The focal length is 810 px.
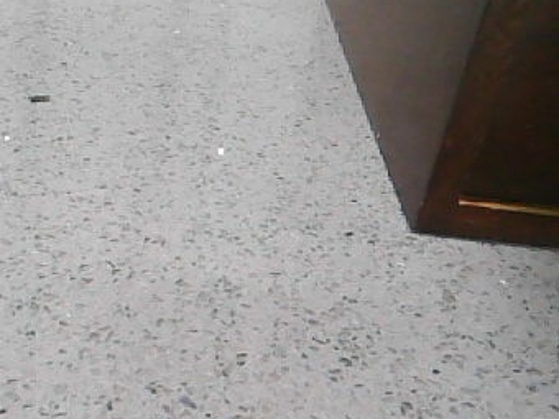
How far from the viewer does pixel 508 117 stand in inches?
9.72

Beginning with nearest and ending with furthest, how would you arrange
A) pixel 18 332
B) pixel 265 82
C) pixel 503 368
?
pixel 18 332
pixel 503 368
pixel 265 82

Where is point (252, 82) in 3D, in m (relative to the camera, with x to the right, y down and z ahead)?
(-0.012, -0.054, 0.350)

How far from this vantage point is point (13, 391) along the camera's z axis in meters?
0.18

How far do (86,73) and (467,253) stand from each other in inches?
6.68

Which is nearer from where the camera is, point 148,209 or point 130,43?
point 148,209

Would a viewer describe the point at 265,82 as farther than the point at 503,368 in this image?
Yes

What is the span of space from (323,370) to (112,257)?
0.07 m

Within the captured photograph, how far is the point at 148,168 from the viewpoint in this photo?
272 millimetres

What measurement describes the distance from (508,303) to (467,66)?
69 millimetres

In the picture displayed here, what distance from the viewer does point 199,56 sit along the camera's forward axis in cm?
36.5

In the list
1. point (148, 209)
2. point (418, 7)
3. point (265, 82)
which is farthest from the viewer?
point (265, 82)

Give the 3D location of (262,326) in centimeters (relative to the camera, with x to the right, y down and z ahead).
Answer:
(-0.5, 3.1, 21.3)

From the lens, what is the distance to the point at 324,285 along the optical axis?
0.23 metres

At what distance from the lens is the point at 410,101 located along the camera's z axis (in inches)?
11.26

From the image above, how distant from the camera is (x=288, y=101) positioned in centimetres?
34.1

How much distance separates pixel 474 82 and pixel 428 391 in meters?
0.09

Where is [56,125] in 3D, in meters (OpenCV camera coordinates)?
(-0.080, -0.030, 0.287)

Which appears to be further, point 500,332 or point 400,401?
point 500,332

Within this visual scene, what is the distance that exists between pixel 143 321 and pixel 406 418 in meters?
0.07

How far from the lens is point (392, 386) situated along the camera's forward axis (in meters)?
0.20

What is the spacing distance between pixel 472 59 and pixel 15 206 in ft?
0.46

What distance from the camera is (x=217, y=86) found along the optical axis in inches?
13.47
